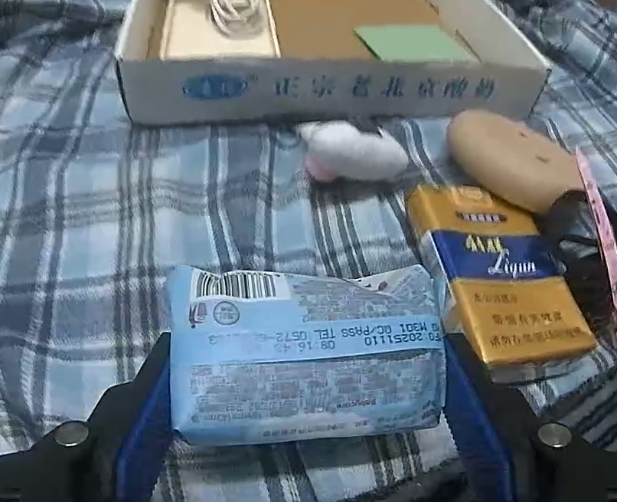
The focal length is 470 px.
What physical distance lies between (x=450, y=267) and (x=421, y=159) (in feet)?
0.285

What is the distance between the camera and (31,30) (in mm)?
255

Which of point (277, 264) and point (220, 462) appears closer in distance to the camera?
point (220, 462)

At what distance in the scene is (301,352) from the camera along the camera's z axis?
0.103 m

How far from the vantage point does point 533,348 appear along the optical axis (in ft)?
0.481

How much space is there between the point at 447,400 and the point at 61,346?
5.21 inches

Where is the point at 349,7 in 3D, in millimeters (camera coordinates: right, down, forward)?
(32, -191, 334)

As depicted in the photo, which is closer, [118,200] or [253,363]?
[253,363]

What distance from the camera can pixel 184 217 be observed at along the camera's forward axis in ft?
0.627

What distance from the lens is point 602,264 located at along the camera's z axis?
16.9 cm

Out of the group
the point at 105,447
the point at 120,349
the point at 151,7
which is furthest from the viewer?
the point at 151,7

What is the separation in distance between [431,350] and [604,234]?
111 mm

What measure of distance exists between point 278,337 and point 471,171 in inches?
5.43

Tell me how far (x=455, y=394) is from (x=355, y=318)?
0.096 feet

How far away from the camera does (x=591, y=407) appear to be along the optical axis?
0.136m

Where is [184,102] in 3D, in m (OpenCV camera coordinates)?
(-0.062, -0.073, 0.221)

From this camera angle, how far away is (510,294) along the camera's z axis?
16.1 centimetres

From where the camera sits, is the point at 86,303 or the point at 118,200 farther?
the point at 118,200

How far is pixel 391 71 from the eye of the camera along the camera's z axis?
8.78 inches

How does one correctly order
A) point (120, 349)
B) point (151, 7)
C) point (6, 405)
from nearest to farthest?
1. point (6, 405)
2. point (120, 349)
3. point (151, 7)

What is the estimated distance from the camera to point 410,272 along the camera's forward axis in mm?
119

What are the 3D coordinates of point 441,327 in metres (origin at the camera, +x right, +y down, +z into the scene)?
(0.033, 0.019, 0.112)

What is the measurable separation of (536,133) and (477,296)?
132 mm
